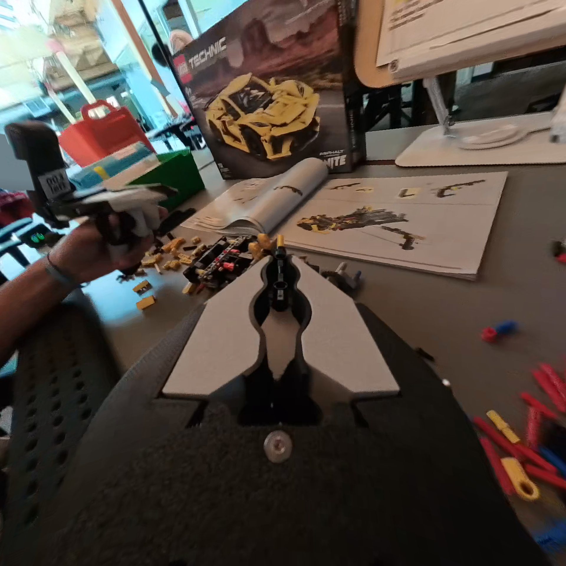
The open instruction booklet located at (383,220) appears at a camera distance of 30.4 centimetres.
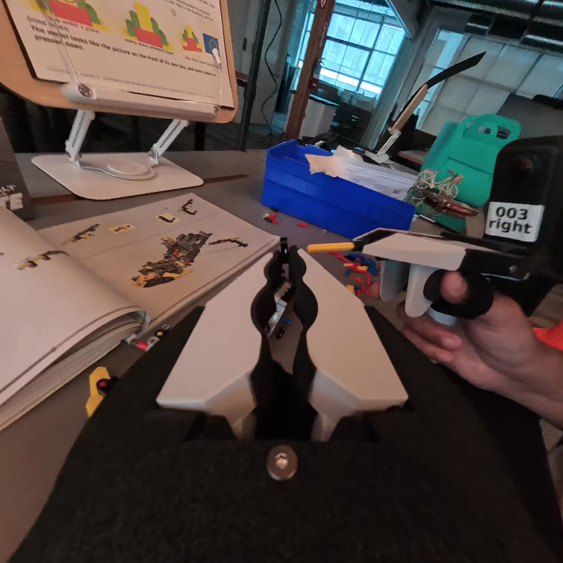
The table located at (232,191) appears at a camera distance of 53.5 centimetres.
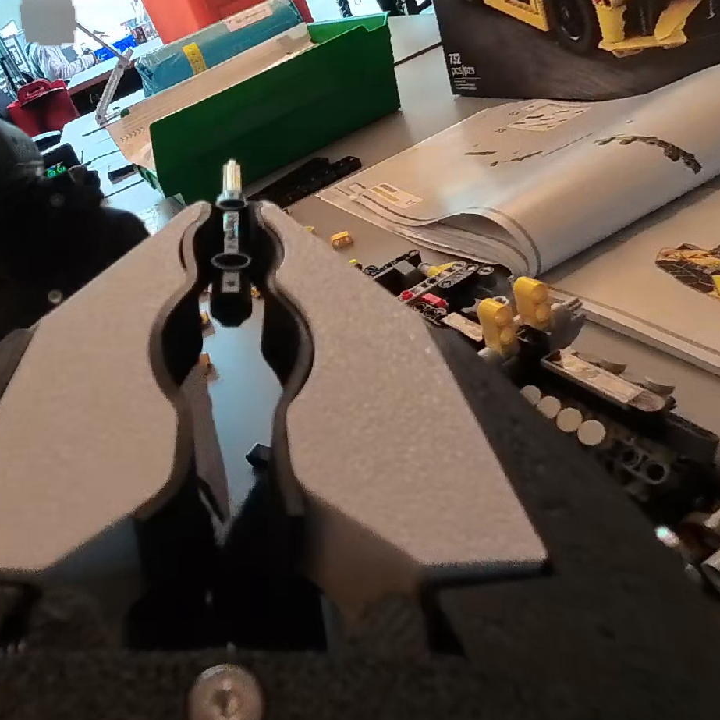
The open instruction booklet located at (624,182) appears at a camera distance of 34.2 centimetres.
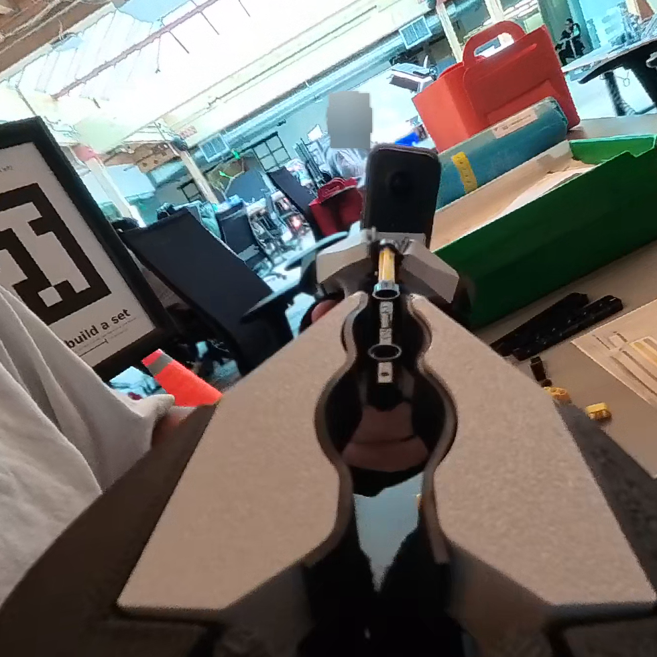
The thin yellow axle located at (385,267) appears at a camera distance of 16.5 centimetres.
